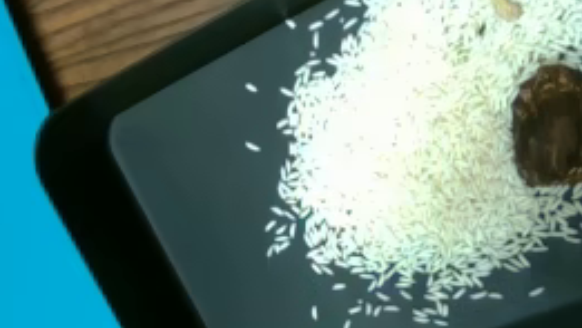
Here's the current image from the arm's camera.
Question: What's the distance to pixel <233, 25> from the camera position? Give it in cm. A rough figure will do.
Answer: approximately 29 cm

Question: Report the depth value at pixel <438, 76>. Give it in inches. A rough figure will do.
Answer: approximately 11 in

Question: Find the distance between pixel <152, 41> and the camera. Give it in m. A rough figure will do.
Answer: approximately 0.31 m

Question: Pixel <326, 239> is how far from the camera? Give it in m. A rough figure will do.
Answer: approximately 0.30 m

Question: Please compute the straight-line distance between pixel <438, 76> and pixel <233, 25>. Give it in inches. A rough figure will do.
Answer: approximately 3 in

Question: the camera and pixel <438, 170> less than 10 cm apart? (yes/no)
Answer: no

